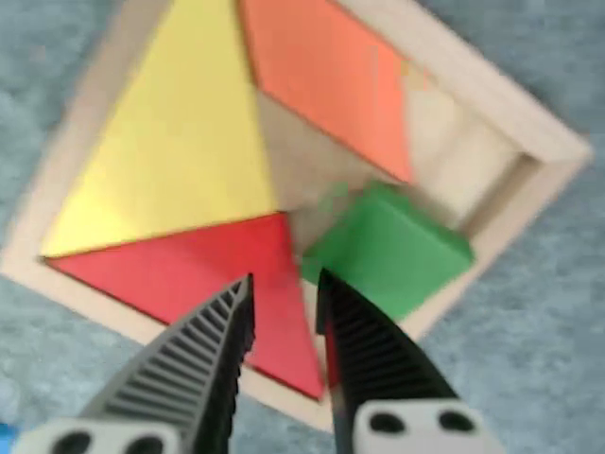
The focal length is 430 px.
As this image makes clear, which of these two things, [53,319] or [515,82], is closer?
[515,82]

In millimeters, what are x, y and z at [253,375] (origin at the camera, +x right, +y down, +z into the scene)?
(-13, 51, 144)

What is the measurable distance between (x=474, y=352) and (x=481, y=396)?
2.4 centimetres

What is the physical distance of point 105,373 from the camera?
146 millimetres

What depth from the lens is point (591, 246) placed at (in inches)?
4.66

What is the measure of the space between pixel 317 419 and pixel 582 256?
0.101 metres

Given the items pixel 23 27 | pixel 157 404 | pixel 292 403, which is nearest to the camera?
pixel 157 404

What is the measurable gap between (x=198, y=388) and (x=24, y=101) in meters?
0.088

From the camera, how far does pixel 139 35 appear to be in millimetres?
96

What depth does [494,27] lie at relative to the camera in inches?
3.60

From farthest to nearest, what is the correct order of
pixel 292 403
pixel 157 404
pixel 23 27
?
pixel 292 403, pixel 23 27, pixel 157 404

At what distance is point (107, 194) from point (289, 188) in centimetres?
4.9

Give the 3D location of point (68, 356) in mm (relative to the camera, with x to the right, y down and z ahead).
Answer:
(-74, 44, 142)

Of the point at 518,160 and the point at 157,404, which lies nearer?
the point at 157,404

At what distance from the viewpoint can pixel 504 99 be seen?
0.326ft

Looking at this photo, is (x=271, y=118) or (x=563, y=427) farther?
(x=563, y=427)

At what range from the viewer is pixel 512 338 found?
5.36 inches

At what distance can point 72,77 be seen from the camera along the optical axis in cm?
11.2

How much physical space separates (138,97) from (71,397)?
112 mm

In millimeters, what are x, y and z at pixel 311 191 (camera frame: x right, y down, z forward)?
(5, -9, 116)

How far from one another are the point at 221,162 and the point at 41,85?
5.1cm

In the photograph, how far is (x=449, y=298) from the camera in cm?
12.9

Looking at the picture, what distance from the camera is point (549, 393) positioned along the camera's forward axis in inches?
5.95
